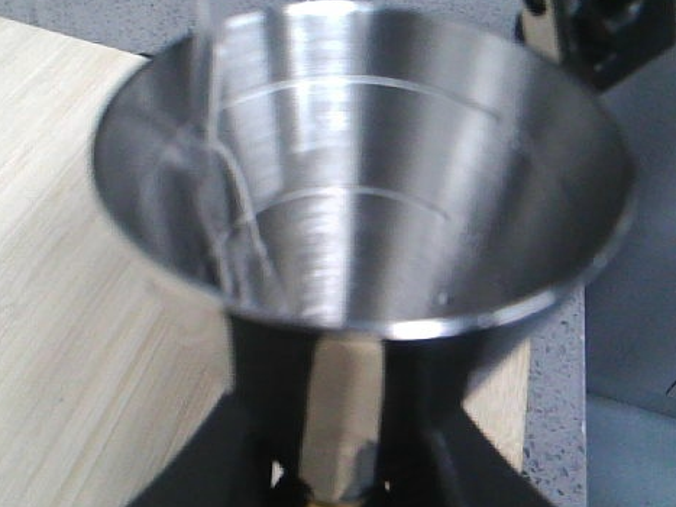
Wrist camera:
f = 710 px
Query: What's the depth of point (155, 170) in this frame? A rough figure will do.
Result: 10 centimeters
Query: What's the depth of point (122, 357) in this frame? A rough figure will do.
Result: 22 centimeters
Query: What's the depth of point (207, 393) in this frame? A rough figure will do.
Result: 22 centimeters
Query: What's the depth of point (553, 422) in this frame? A rough figure will do.
Result: 25 centimeters
Query: What's the depth of point (16, 54) in this frame? A rough figure will do.
Result: 32 centimeters
Query: What's the depth of point (378, 165) in this frame? A rough figure will do.
Result: 13 centimeters
